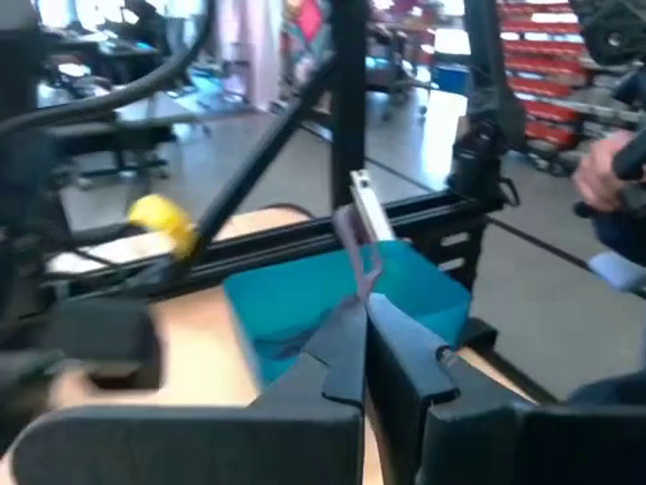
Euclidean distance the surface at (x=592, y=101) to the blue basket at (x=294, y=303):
133.9 inches
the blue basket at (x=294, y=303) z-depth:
17.0 inches
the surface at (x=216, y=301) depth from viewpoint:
18.4 inches
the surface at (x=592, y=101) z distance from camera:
119.5 inches
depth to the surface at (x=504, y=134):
23.3 inches
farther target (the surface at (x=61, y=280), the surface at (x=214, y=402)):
the surface at (x=61, y=280)
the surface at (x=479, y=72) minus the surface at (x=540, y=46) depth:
-103.0 inches
